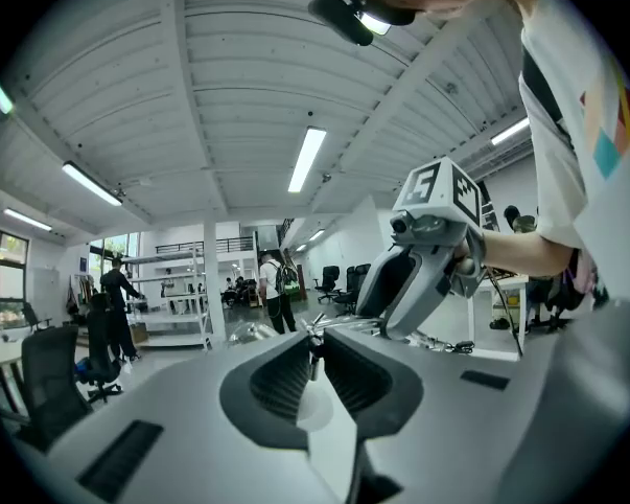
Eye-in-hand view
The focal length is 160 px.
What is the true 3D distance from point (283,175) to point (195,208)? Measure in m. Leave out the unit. 2.15
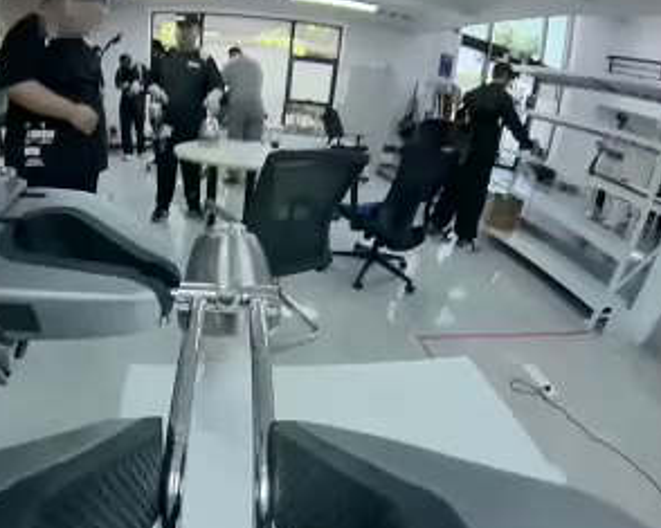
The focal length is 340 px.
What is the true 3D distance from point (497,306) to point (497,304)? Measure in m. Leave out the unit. 0.04
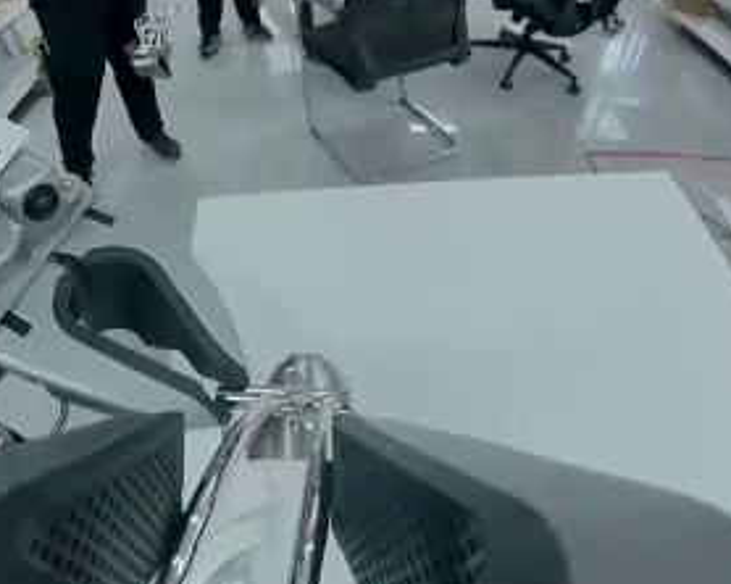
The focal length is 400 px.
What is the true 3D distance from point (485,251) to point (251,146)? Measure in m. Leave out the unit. 1.49
